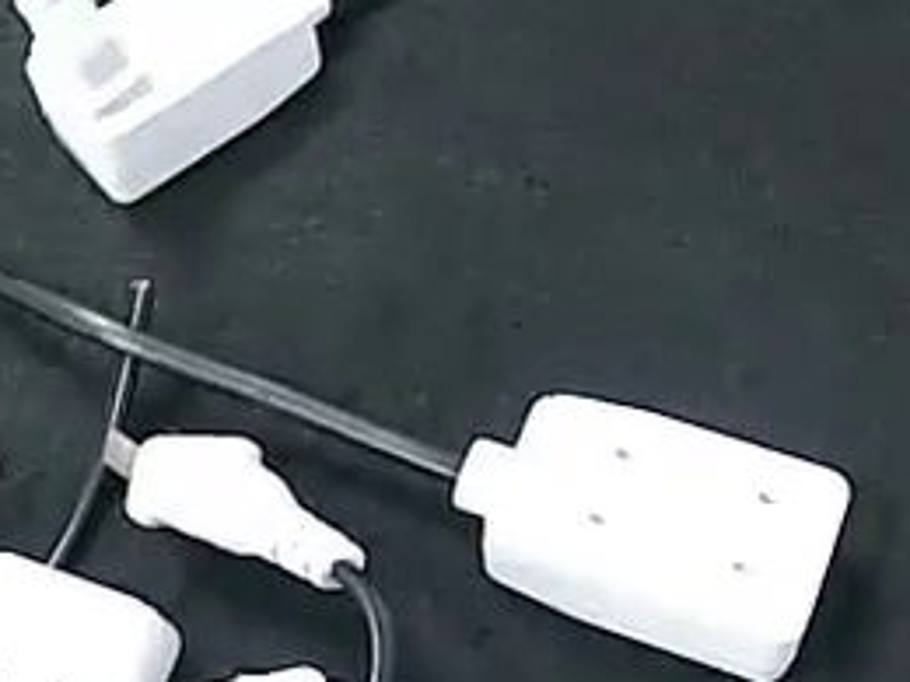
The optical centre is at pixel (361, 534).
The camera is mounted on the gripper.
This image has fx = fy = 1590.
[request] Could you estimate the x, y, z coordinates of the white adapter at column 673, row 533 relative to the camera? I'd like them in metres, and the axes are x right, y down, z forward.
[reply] (0.044, 0.000, 0.225)
